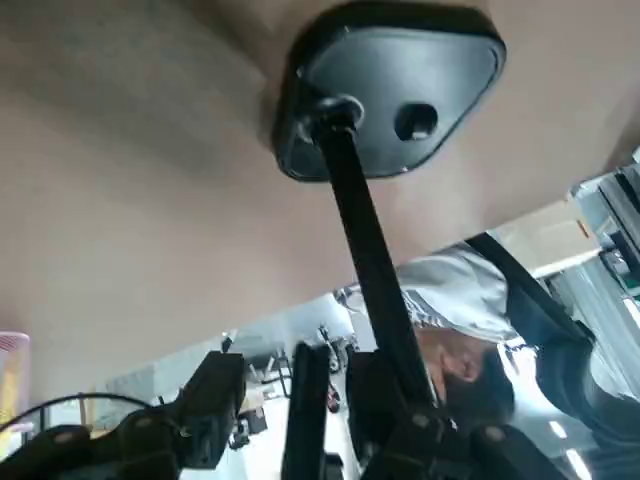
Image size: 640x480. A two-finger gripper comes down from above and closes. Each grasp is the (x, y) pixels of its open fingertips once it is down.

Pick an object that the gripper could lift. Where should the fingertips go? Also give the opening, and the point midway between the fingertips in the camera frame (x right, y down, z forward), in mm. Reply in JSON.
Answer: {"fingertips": [[418, 105], [418, 141]], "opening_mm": 37, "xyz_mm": [59, -74, 240]}

